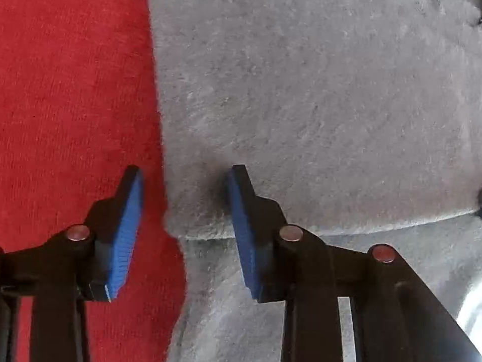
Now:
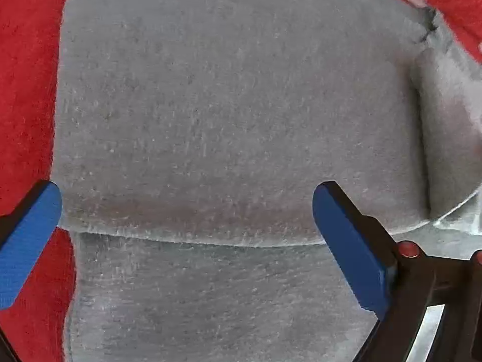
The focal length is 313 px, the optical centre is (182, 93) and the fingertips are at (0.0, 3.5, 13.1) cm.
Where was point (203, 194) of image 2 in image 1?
[321, 186]
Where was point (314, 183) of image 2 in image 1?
[409, 171]
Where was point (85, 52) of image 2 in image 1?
[188, 29]
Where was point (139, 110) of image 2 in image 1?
[257, 96]
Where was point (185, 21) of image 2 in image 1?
out of view
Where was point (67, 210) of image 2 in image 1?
[195, 217]
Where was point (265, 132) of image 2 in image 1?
[370, 120]
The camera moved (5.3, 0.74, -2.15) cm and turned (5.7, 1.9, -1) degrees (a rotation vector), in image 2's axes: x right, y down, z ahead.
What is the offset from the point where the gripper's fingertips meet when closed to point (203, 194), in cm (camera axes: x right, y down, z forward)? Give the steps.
Match in image 1: (321, 186)
Lens distortion: too large to triangulate
Depth ≈ 15.7 cm
Right of the camera ≈ 1.1 cm
Down from the camera ≈ 5.3 cm
Offset = (right, down, depth) - fingertips = (1.1, 5.3, 15.7) - (0.0, 3.5, 13.1) = (1.1, 1.8, 2.6) cm
Would closing now pinch that exact spot? no
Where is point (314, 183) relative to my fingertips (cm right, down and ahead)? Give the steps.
Match in image 1: (409, 171)
Lens distortion: too large to triangulate
Depth ≈ 17.0 cm
Right of the camera ≈ 7.9 cm
Down from the camera ≈ 5.4 cm
Offset = (right, down, depth) - fingertips = (7.9, 5.4, 17.0) - (0.0, 3.5, 13.1) = (7.9, 1.9, 3.9) cm
Would closing now pinch that exact spot? no
